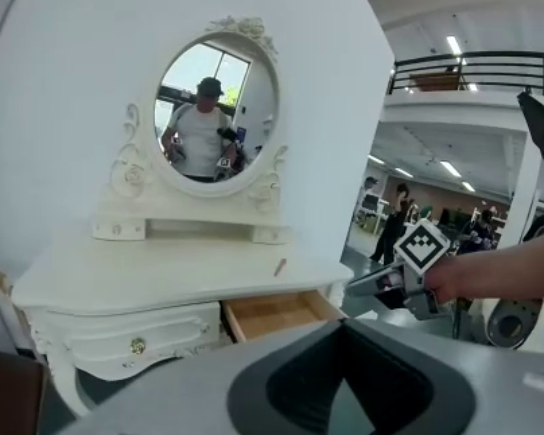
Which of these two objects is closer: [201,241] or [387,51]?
[201,241]

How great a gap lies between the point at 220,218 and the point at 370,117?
106.2 centimetres

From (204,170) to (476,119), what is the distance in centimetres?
340.2

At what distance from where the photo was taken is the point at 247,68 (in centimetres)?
76.5

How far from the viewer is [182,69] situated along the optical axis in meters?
0.674

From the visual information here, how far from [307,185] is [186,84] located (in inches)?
27.34

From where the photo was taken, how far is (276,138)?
875mm

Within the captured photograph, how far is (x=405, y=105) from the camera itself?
2761 mm

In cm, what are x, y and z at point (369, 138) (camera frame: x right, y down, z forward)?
(59.8, -52.4, 114.7)

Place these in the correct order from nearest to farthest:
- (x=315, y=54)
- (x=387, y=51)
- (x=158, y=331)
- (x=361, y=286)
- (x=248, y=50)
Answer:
(x=361, y=286) → (x=158, y=331) → (x=248, y=50) → (x=315, y=54) → (x=387, y=51)

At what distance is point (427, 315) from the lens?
9.39 inches

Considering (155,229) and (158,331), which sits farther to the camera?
(155,229)

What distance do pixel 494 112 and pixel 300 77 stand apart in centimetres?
298.7

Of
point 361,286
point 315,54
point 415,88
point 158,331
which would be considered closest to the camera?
point 361,286

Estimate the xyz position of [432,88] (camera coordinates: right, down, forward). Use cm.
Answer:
(256.9, -232.9, 241.6)

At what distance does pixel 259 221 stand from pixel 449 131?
365.7 centimetres

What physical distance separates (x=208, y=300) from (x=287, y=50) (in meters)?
0.989

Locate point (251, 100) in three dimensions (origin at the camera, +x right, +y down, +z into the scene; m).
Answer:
(-0.108, -0.492, 0.824)

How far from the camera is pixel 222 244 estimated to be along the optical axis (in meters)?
0.786

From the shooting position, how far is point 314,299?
672mm

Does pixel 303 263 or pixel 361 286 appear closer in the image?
pixel 361 286

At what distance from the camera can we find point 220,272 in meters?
0.600

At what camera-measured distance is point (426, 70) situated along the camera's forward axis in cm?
245.4
